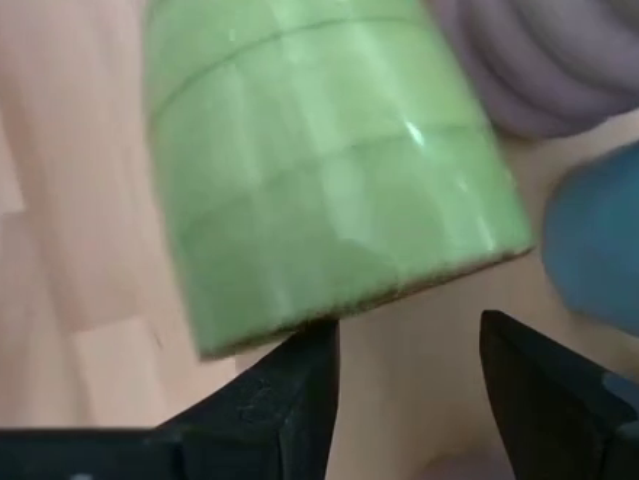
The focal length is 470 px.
Query: The green mug near column 318, row 173 and point column 22, row 102: distance, in cm? Return JSON.
Result: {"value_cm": 28.8}
Query: What distance is point column 176, row 392 from the camera at, in cm? Return JSON.
Result: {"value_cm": 31.1}
Query: What's nearer the camera in this picture, the green mug near column 318, row 173 or point column 22, row 102? Return JSON.
Result: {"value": "green mug near column 318, row 173"}
Query: Checking: how far is point column 186, row 140 from my camera right now, in cm? Return JSON.
Result: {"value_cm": 10.0}
Query: What's the distance to point column 410, row 217 from the camera position, in cm? Return JSON.
Result: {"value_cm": 8.5}
Query: Using depth, how far is point column 241, row 224 from point column 363, row 178, in cm? Return JSON.
Result: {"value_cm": 2.4}
Query: What's the spatial distance between point column 410, row 217 and point column 372, row 29, in cm? Return JSON.
Result: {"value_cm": 4.0}
Query: depth from camera for point column 241, row 224
Report lengths in cm. Return JSON.
Result: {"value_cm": 9.1}
